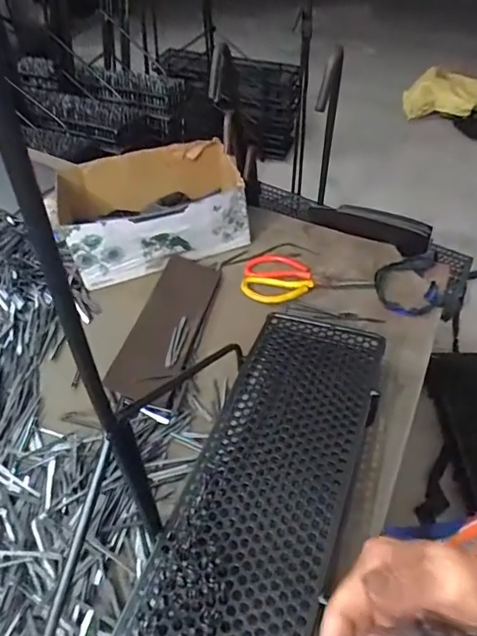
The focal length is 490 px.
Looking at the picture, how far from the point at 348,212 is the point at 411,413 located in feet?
1.187

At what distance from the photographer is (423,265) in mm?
760

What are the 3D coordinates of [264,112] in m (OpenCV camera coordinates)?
(0.116, -0.914, 2.189)

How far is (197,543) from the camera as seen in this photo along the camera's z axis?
0.423m

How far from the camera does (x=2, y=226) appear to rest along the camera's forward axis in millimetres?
888

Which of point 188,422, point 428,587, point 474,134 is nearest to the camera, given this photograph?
point 428,587

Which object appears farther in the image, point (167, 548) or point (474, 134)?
point (474, 134)

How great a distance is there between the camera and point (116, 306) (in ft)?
2.526

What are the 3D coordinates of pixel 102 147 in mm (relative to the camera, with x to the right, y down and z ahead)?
(-354, -443, 1280)

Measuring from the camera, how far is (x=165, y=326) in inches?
26.50

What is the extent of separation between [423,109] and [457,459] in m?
1.714

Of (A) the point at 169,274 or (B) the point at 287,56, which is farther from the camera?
(B) the point at 287,56

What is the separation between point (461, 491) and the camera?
104.7cm

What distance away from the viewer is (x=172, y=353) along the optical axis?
64.7 cm

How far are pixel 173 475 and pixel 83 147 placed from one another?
1.006m

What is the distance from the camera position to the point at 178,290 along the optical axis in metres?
0.717

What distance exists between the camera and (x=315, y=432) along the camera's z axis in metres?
0.505

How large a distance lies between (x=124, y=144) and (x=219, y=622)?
1.182 metres

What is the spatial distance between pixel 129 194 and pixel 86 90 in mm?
856

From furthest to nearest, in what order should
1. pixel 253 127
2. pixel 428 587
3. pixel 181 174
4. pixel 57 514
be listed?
1. pixel 253 127
2. pixel 181 174
3. pixel 57 514
4. pixel 428 587

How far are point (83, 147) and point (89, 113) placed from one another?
132 millimetres

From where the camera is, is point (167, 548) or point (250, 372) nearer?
point (167, 548)

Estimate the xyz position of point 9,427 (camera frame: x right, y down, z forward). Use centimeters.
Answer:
(-27.7, 13.3, 59.5)
